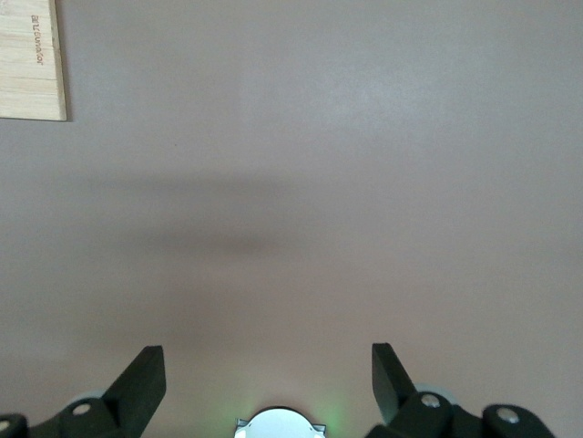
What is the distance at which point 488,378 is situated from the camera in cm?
69.2

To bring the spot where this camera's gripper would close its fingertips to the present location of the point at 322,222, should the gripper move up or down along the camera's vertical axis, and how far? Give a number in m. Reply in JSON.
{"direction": "up", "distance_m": 0.057}

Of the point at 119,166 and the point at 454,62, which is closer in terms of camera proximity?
the point at 454,62

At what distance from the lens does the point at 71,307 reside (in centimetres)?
68.0

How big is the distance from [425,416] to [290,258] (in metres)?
0.55

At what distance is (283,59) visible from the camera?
1.841 feet

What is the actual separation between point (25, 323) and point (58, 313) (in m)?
0.08

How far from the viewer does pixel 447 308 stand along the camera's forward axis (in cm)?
65.8

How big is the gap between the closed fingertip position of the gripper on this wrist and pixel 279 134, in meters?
0.47

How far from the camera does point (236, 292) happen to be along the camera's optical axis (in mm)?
662

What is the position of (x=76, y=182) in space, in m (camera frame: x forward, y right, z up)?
(0.619, -0.385, 0.066)

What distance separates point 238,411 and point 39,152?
2.042 ft

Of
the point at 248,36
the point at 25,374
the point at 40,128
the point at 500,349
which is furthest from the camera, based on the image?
the point at 25,374

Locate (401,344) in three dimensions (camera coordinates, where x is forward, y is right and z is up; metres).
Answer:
(0.679, 0.208, -0.239)

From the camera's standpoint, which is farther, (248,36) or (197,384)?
(197,384)

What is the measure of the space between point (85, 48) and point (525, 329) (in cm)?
92.2

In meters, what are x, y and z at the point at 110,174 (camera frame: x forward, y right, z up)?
(0.614, -0.321, 0.080)

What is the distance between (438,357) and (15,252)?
83.1 cm

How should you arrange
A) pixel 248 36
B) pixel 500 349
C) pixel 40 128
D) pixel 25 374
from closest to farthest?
pixel 248 36
pixel 40 128
pixel 500 349
pixel 25 374

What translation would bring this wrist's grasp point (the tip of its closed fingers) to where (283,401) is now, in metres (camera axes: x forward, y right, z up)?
(0.556, -0.010, -0.312)

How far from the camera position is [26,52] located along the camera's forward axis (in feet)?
1.82

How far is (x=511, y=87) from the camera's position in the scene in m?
0.56

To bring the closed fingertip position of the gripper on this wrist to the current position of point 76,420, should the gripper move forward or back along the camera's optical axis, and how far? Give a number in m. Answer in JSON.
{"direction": "back", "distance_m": 0.066}

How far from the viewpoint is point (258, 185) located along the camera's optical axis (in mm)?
612

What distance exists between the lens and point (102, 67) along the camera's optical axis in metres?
0.57

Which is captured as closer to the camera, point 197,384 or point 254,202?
point 254,202

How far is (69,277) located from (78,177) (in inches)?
7.72
